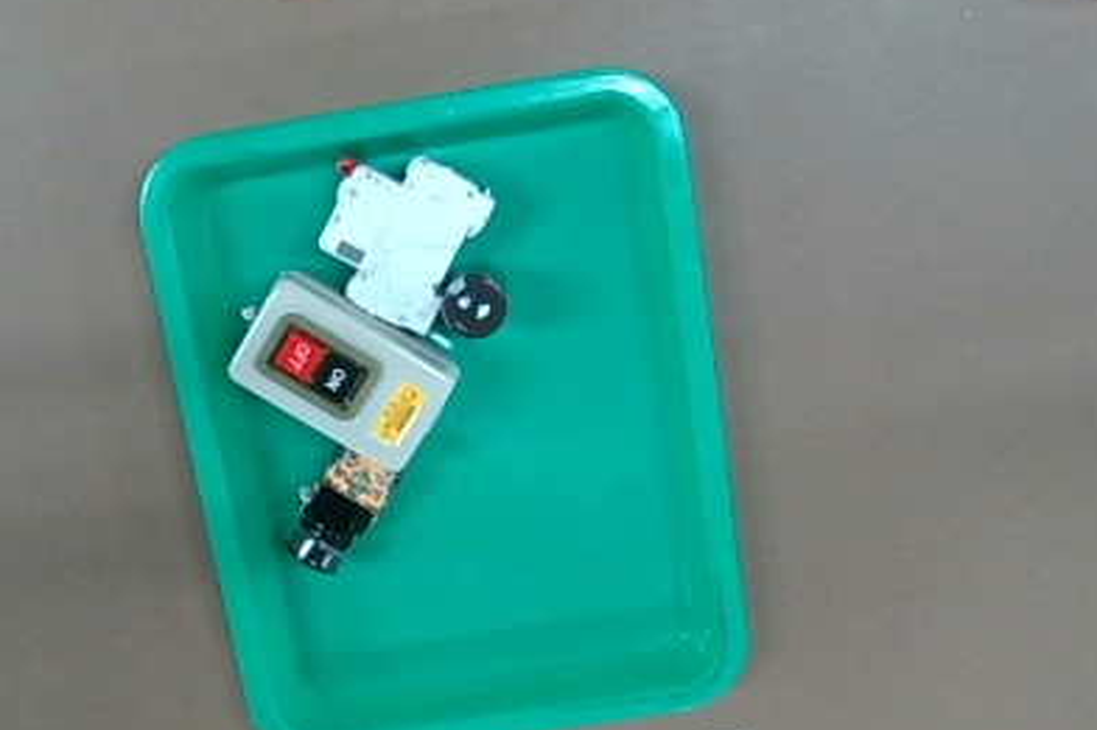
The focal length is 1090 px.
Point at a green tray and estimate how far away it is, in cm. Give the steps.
Location: (656, 566)
Opposite edges: (190, 461), (718, 378)
Apparent size = √((718 - 190)² + (461 - 378)²) = 534 px
Real size ≈ 26.4 cm
Distance from the camera = focal length × real size / apparent size = 1090 × 26.4 / 534 = 53.9 cm
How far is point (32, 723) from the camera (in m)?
0.599
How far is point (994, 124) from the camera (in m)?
0.535
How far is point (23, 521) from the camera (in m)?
0.576
